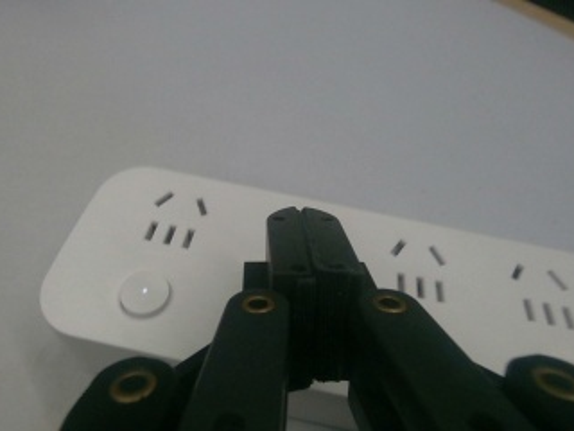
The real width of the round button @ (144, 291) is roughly 0.6 inches.
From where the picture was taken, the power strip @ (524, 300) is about 5.1 inches away.
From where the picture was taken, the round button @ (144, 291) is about 4.6 inches away.
